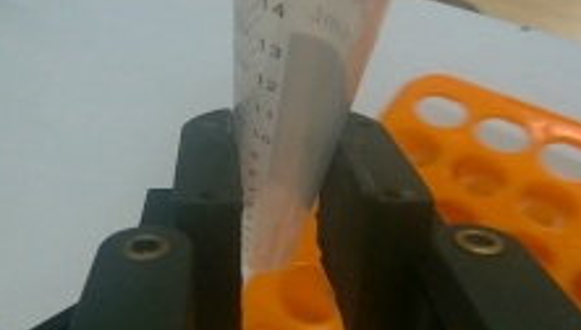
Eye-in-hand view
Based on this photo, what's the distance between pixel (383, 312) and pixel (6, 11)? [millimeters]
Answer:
Close to 333 mm.
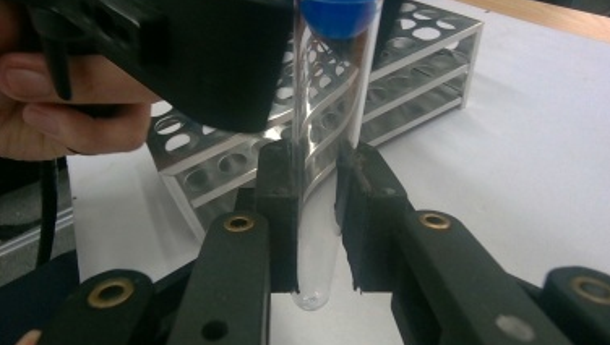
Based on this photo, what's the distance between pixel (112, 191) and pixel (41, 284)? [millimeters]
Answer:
Close to 102 mm.
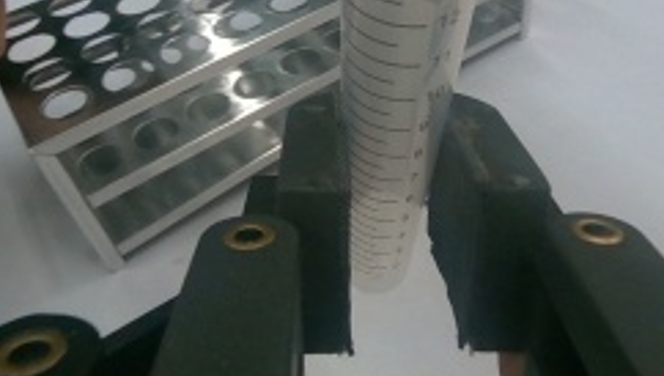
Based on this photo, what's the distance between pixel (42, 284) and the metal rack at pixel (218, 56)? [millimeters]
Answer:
Close to 122 mm.
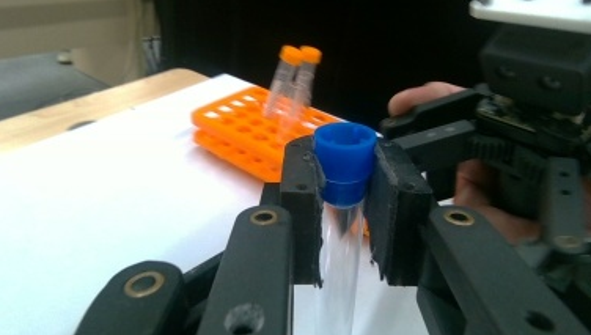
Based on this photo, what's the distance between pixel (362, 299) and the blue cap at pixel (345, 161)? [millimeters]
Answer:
Close to 211 mm.
